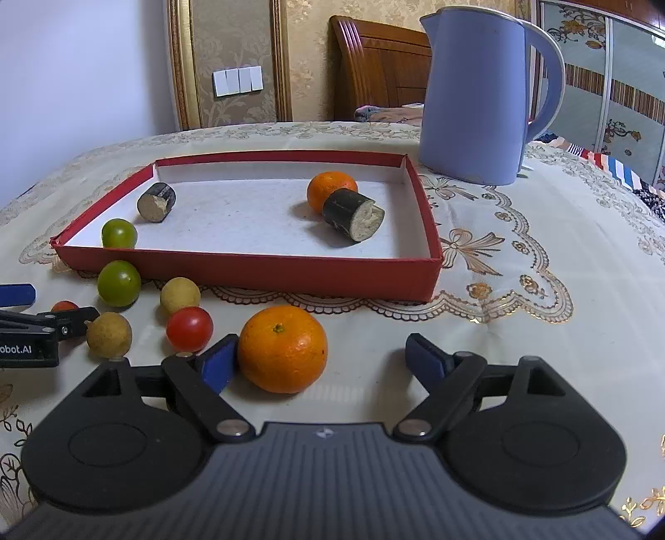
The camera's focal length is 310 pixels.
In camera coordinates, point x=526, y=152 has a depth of 48.0 cm.
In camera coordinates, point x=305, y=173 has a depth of 33.2 cm.
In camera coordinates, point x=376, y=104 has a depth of 112.2 cm.
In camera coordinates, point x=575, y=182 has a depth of 37.2 cm.
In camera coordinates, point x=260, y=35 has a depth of 82.5 cm.
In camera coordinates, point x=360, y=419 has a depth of 12.7 cm.
